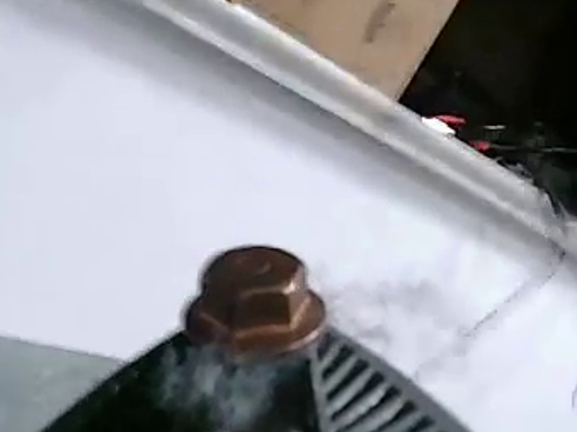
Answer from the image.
Tell me if pixel column 390, row 206 is farther away than pixel column 222, row 424. Write 1 for yes and 0 for no.
1
Tell me if pixel column 475, row 176 is farther away than pixel column 38, row 29. Write 1 for yes and 0 for no.
1
Tell me if pixel column 283, row 232 is farther away than pixel column 142, row 417. Write 1 for yes and 0 for no.
1
distance camera pixel column 249, row 41
52.7 centimetres
Distance from pixel column 475, row 176 to pixel column 249, row 41?
29.0 centimetres
